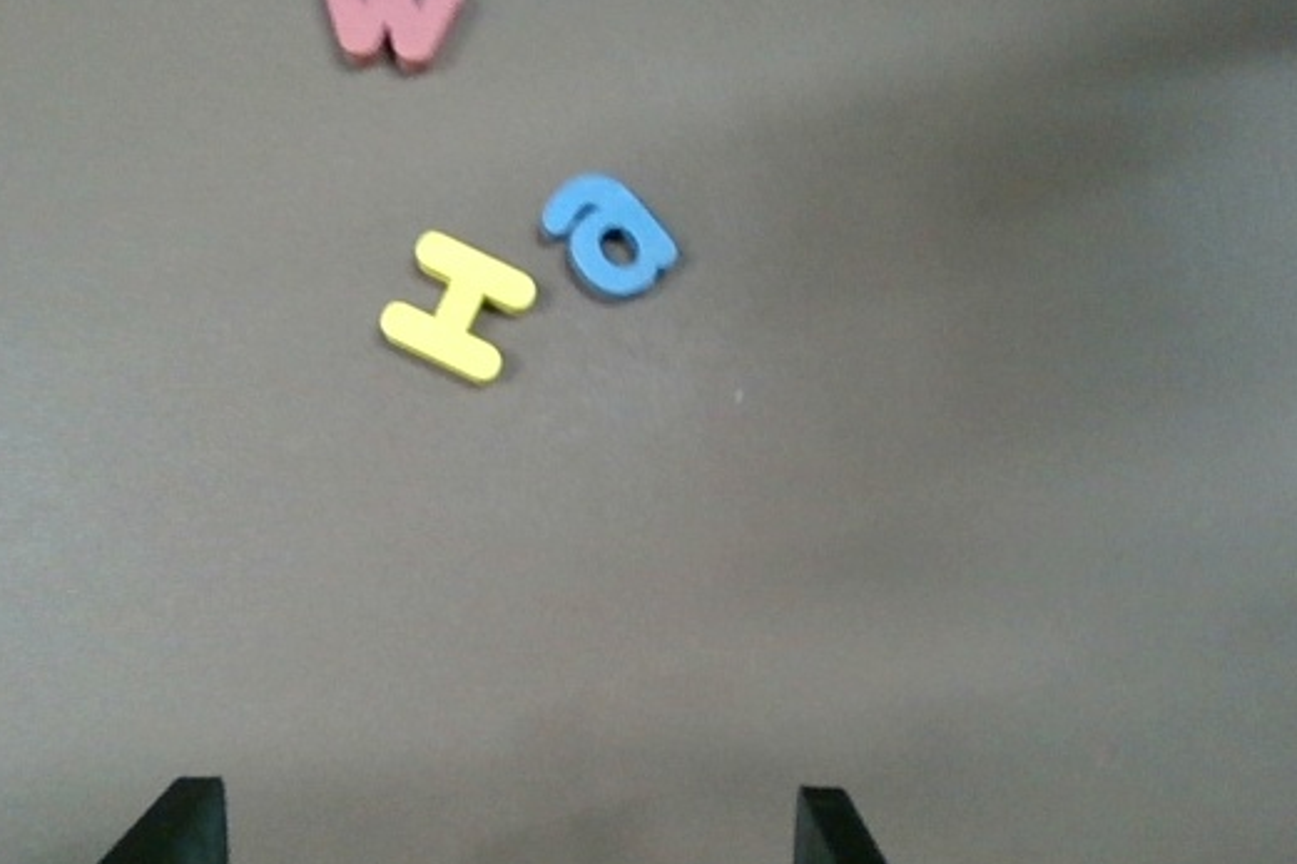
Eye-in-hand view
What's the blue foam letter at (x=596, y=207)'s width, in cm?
2.4
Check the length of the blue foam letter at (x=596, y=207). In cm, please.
3.4
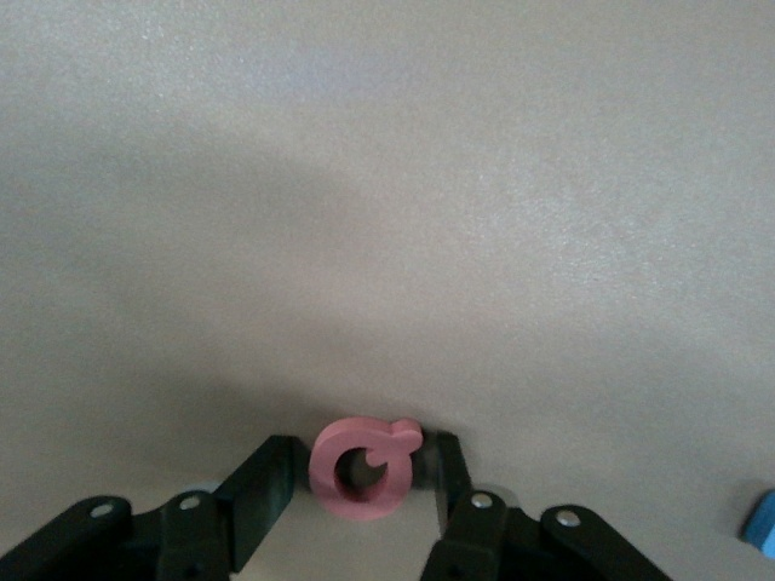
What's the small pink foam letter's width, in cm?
3.2
